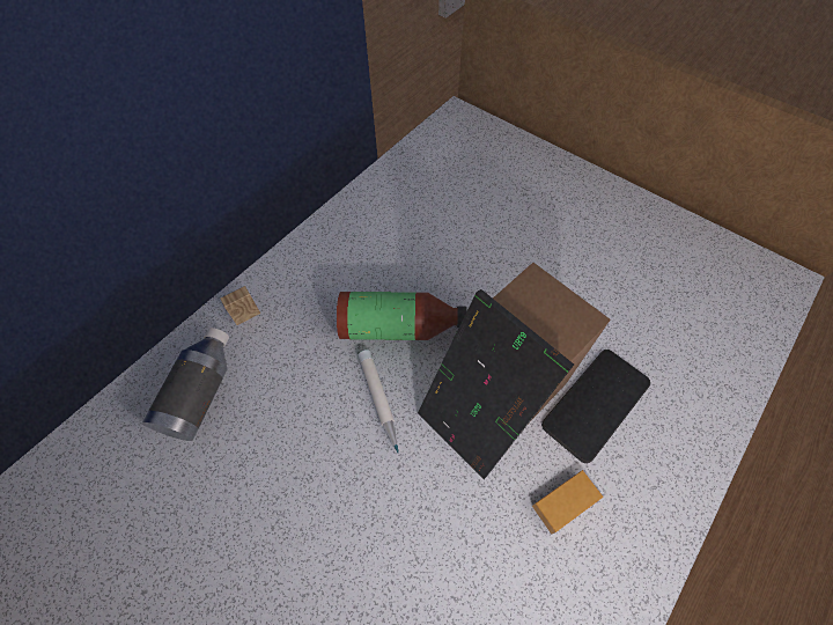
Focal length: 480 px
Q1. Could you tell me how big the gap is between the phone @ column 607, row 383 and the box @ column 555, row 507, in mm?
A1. 15 millimetres

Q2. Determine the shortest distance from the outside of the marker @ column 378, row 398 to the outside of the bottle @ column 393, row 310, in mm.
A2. 14 millimetres

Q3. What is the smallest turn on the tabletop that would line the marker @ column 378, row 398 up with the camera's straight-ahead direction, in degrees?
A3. 19 degrees

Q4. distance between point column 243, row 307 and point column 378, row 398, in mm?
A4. 238 millimetres

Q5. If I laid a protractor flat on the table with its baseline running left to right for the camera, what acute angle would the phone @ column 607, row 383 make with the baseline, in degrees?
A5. 46 degrees

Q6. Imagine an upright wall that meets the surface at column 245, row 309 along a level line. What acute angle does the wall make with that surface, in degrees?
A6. 0 degrees

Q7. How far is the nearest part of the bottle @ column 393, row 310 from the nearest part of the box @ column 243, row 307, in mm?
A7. 127 millimetres

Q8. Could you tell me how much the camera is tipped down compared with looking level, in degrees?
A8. 60 degrees

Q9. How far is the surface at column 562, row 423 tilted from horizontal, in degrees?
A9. 0 degrees

